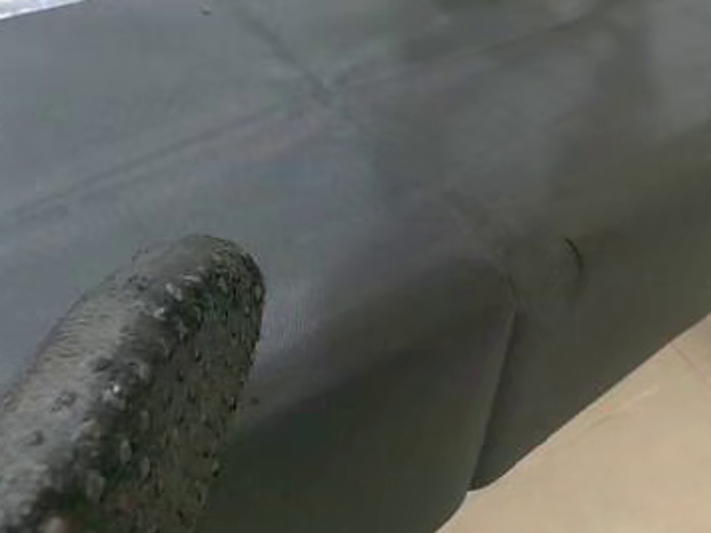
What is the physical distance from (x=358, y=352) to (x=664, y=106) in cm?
12.8

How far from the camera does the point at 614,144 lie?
0.22 m

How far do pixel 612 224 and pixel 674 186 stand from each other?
0.03 meters

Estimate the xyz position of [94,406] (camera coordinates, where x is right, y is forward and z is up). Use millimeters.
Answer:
(-20, 68, -11)

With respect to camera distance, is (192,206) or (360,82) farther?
(360,82)

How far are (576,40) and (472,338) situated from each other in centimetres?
11.2

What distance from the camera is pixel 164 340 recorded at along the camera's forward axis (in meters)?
0.08

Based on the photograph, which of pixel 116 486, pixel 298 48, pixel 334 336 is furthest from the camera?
pixel 298 48

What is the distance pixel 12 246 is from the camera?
0.18 m

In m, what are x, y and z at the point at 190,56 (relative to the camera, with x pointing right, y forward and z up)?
(-0.045, 0.226, 0.058)

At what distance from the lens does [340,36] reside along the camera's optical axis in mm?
238

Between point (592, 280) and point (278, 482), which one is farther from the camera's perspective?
point (592, 280)

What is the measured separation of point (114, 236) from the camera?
187 millimetres

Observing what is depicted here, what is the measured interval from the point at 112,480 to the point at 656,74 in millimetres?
221

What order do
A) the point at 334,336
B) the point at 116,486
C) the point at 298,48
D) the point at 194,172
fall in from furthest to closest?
1. the point at 298,48
2. the point at 194,172
3. the point at 334,336
4. the point at 116,486

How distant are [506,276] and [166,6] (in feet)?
0.42

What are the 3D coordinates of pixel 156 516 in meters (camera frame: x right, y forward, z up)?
(-0.017, 0.075, -0.022)

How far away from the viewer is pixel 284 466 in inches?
6.96

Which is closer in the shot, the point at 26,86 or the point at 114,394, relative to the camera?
the point at 114,394

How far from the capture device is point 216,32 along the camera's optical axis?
23.4 centimetres

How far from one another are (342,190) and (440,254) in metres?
0.03

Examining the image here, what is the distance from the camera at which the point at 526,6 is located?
0.26m

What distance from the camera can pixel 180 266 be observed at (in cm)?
8.7
